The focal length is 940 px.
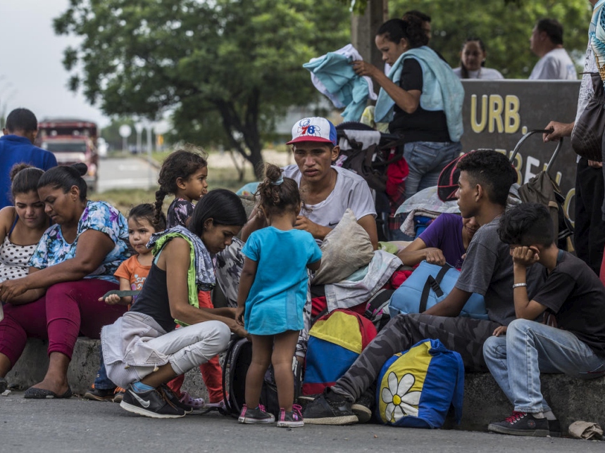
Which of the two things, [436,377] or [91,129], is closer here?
[436,377]

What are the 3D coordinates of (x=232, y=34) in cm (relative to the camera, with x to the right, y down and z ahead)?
(-215, -589, 2868)

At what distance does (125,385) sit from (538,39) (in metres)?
6.02

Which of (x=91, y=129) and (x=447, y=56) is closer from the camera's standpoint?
(x=447, y=56)

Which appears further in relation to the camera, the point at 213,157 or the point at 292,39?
the point at 213,157

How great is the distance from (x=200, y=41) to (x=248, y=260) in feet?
80.9

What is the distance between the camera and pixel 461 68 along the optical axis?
32.4 ft

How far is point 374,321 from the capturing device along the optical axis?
561cm

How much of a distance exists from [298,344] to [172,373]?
2.36 ft

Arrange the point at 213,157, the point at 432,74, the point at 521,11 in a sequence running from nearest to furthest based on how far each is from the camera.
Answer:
the point at 432,74 → the point at 521,11 → the point at 213,157

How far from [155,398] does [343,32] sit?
982 inches

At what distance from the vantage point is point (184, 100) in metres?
30.3

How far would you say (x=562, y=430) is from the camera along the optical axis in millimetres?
4868

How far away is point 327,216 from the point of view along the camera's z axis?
608cm

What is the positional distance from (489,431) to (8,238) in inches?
138

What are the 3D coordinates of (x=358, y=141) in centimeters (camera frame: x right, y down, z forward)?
(42, -64, 707)

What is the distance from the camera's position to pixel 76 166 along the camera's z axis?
20.6 feet

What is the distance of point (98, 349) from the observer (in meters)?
5.91

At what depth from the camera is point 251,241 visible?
4.73 m

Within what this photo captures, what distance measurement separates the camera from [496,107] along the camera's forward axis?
28.4 ft

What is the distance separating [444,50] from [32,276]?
2279cm

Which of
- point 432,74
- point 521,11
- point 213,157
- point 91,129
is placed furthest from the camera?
point 213,157

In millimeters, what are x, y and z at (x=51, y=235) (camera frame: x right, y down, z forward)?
(-1661, 63, 6184)
